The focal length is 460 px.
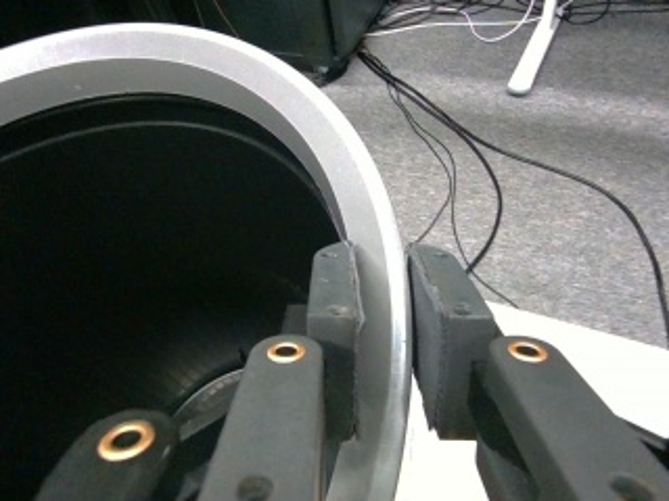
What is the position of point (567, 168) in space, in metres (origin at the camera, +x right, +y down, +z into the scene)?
(0.660, -0.233, 1.266)

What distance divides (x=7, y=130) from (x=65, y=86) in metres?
0.037

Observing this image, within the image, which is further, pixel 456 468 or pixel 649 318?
pixel 649 318

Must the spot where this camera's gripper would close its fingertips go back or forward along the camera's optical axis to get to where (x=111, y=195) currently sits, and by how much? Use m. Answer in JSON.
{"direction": "forward", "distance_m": 0.107}

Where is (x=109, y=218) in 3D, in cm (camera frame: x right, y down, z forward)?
(-11.0, -1.6, 22.3)

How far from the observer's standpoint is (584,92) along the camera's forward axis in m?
1.426

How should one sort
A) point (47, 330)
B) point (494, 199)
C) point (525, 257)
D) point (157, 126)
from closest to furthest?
point (157, 126)
point (47, 330)
point (525, 257)
point (494, 199)

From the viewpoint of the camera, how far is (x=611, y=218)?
3.771ft

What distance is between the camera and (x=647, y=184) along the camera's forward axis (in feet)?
3.902

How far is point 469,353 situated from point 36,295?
22.5cm

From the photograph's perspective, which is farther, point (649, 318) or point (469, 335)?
point (649, 318)

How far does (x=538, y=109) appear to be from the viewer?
141.7 cm

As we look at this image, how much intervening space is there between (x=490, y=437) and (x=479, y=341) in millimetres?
15

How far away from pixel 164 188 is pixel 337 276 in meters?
0.156

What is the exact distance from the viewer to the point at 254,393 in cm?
6.0

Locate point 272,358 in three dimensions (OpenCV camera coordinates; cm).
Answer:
(-0.9, 1.6, 6.8)

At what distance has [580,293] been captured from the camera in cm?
105.2

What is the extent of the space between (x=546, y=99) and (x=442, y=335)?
159.6cm

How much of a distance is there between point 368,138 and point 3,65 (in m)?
1.349

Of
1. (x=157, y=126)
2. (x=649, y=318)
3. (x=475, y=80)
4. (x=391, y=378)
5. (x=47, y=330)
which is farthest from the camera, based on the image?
(x=475, y=80)

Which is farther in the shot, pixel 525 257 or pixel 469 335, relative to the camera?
pixel 525 257

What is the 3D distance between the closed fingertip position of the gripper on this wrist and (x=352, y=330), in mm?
38

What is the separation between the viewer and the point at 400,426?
85mm

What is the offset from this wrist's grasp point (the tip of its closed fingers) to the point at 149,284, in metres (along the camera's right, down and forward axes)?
(-0.107, 0.010, 0.126)

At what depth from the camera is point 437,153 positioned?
54.56 inches

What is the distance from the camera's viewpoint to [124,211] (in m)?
0.223

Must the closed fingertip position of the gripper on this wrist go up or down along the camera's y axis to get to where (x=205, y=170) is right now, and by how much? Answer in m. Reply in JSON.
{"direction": "up", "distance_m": 0.045}
